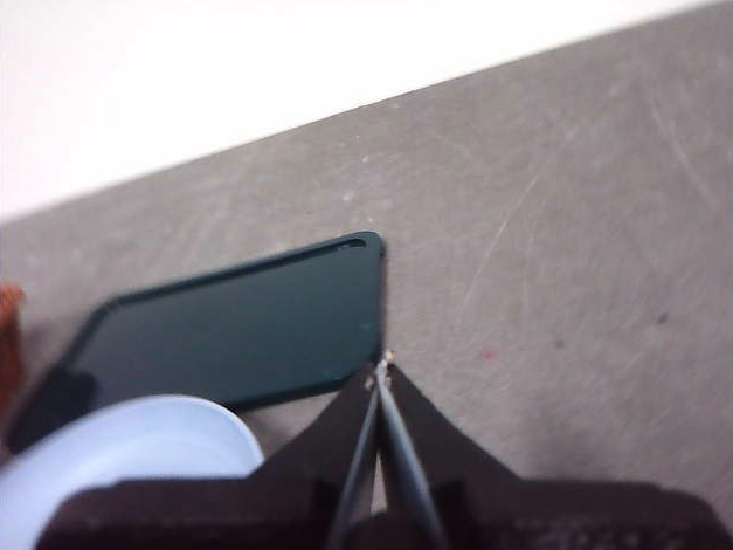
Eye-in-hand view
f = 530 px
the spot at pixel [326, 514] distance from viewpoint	2.7 inches
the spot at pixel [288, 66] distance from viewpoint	28.4 inches
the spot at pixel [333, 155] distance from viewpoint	24.4 inches
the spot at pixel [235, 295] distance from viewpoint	16.3 inches
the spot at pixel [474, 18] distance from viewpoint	27.0 inches
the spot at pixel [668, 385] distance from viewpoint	9.5 inches
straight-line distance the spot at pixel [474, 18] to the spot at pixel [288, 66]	10.0 inches
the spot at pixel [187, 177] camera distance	28.5 inches
